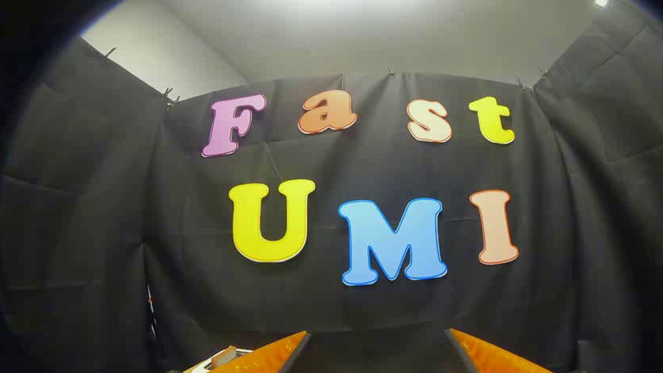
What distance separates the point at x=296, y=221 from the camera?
31.8 inches
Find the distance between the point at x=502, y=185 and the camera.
30.8 inches
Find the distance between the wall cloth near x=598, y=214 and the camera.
21.3 inches
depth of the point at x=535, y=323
22.7 inches
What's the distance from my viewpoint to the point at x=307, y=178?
33.6 inches
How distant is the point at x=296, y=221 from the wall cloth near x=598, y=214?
41.3 inches
